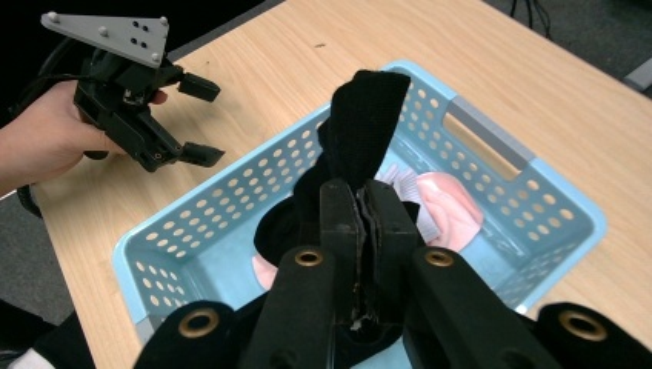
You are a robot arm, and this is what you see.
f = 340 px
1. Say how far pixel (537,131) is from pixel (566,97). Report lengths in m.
0.061 m.
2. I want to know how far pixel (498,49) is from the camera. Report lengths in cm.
40.9 cm.
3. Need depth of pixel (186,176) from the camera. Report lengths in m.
0.365 m.
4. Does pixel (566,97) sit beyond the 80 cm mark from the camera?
No.
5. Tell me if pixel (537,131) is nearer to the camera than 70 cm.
Yes.
